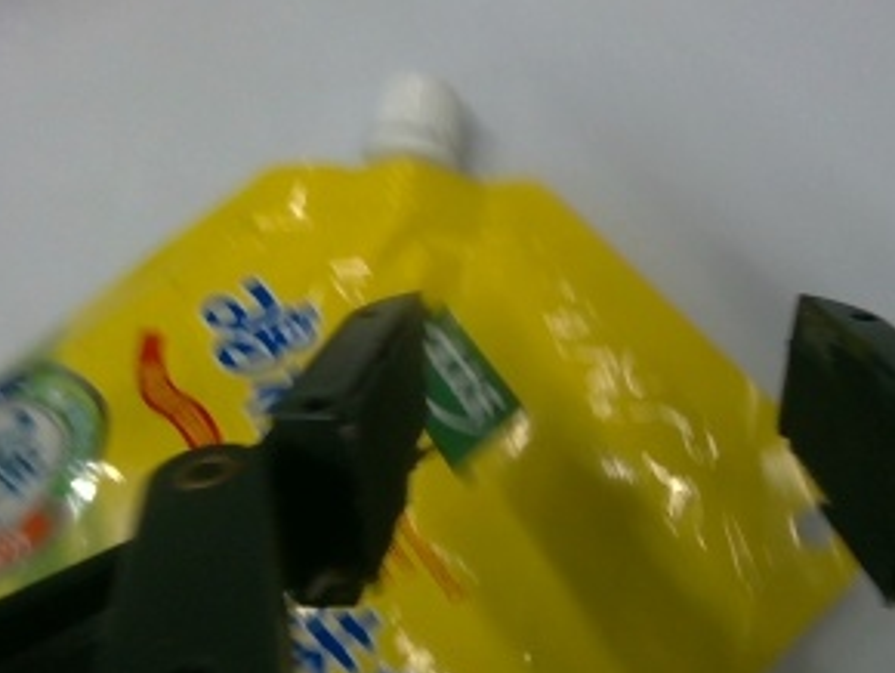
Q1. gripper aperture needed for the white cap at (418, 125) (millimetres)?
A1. For the white cap at (418, 125), the width is 20 millimeters.

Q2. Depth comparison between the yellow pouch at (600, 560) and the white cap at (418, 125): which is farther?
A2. Of the yellow pouch at (600, 560) and the white cap at (418, 125), the one sitting further away is the white cap.

